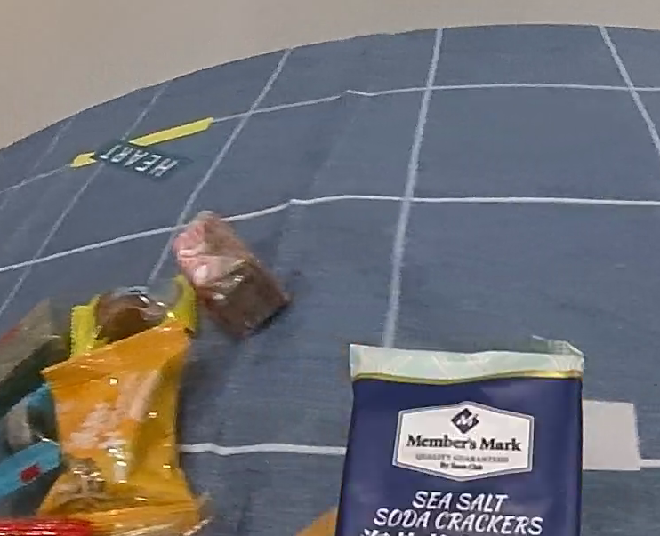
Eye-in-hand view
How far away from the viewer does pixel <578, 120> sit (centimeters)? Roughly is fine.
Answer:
about 27cm
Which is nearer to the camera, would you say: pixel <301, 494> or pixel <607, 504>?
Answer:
pixel <607, 504>
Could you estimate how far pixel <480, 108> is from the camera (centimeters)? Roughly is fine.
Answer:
about 30cm
